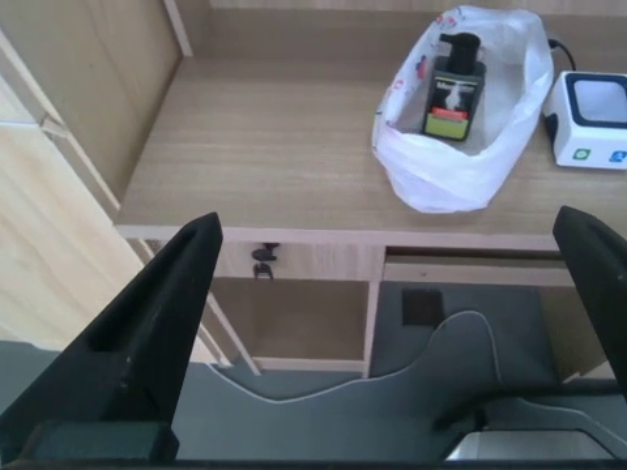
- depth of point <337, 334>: 100 cm
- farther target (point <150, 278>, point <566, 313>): point <566, 313>
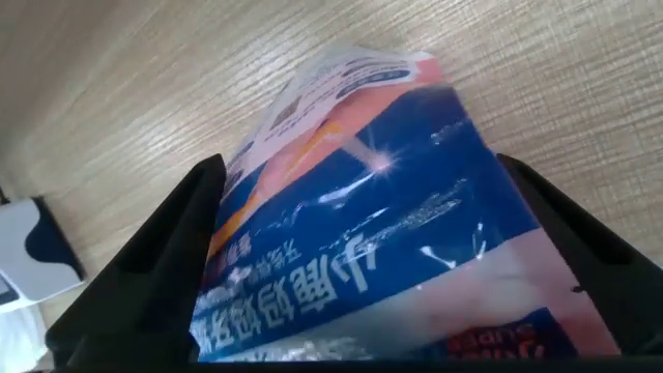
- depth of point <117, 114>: 26 cm
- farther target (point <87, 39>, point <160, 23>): point <87, 39>
